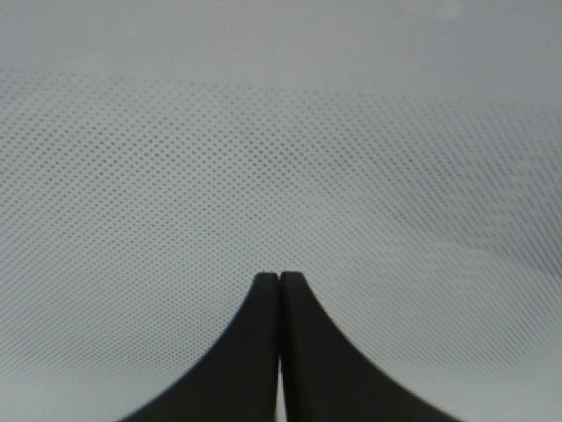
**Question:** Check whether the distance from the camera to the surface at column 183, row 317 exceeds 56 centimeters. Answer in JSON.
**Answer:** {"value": false}

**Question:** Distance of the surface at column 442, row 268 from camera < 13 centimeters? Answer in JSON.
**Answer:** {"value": false}

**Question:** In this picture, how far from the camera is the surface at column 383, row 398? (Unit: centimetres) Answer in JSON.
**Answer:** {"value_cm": 6.3}

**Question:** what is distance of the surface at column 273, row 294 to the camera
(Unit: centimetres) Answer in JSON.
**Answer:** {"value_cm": 10.1}

